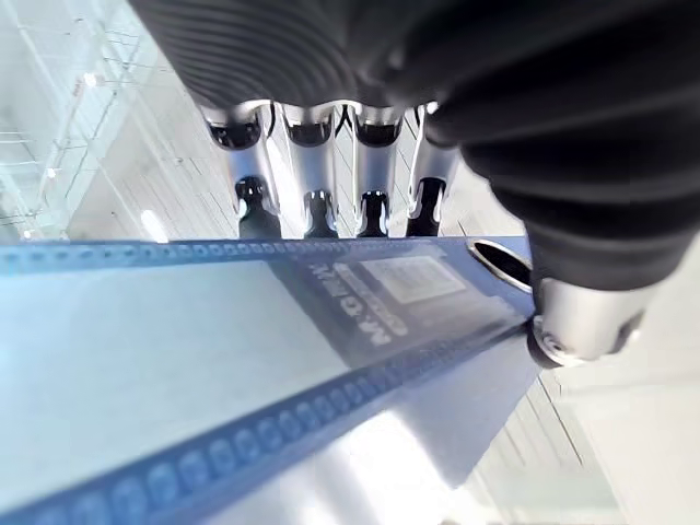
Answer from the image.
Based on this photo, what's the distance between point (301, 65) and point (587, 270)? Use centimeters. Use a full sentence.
The 3D distance between point (301, 65) and point (587, 270) comes to 6.5 cm.
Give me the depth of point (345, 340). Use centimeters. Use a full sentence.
Point (345, 340) has a depth from the camera of 6.6 cm.
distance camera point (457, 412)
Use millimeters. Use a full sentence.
From the lens, point (457, 412) is about 78 mm away.
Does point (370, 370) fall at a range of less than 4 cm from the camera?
no
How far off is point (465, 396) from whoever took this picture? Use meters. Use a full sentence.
The camera sees point (465, 396) at a depth of 0.082 m.
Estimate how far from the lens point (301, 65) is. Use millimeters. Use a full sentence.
The camera is separated from point (301, 65) by 63 mm.
